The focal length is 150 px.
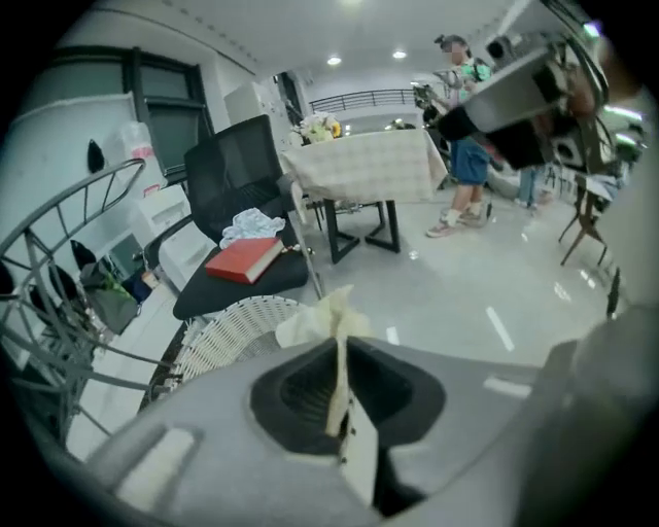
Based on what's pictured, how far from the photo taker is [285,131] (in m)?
1.765

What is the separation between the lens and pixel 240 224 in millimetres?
564

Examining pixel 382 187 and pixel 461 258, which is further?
pixel 461 258

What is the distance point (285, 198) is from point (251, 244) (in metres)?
0.216

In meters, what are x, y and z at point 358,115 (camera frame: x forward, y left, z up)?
(4.826, -0.839, 5.679)

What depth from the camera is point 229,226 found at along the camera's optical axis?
58.9cm

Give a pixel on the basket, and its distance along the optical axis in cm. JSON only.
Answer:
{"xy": [232, 327], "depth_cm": 35.2}

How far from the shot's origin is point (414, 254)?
1.049m

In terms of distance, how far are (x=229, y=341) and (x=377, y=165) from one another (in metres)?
0.835

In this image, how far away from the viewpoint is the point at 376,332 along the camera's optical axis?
0.661 metres

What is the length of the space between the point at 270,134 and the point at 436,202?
2.081 meters

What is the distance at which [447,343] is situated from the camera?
54.3cm

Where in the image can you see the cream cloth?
(337,313)

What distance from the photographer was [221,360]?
310 millimetres

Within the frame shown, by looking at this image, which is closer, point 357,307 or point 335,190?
point 335,190

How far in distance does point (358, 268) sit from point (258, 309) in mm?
753

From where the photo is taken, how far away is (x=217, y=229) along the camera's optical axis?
615mm

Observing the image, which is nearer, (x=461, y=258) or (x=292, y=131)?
(x=461, y=258)

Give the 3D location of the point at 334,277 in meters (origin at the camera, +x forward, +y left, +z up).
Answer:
(1.007, 0.022, -0.119)
